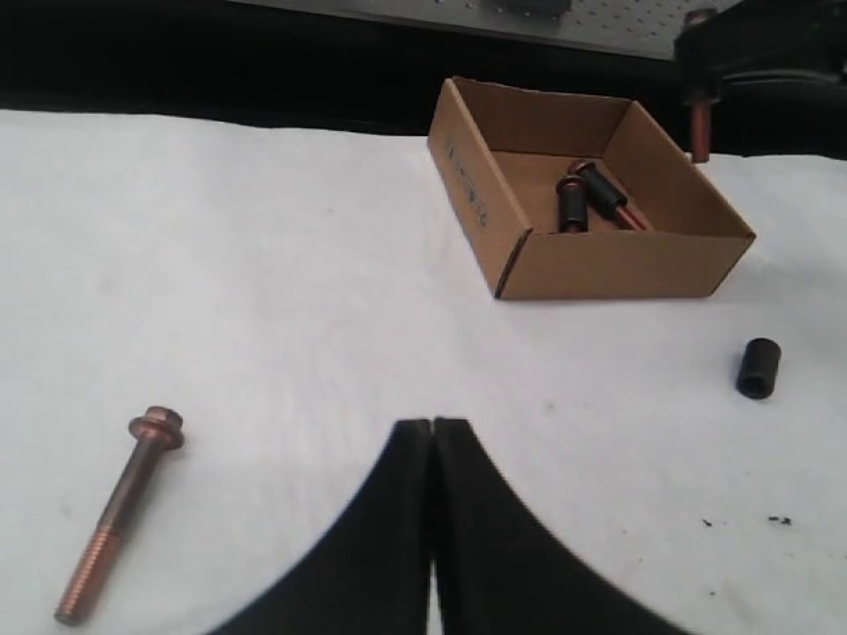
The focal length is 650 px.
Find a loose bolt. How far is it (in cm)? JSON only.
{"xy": [118, 513], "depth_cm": 22.7}
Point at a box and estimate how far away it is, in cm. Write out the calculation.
Pixel: (621, 265)
Edges: (444, 183), (748, 224)
Size in pixels = √((748 - 444)² + (224 - 183)²) = 307 px
Actual size ≈ 18.4 cm
Depth = focal length × actual size / size in pixels = 650 × 18.4 / 307 = 39.0 cm
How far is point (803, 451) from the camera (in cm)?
33.9
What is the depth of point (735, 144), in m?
0.628
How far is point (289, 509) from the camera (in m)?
0.251
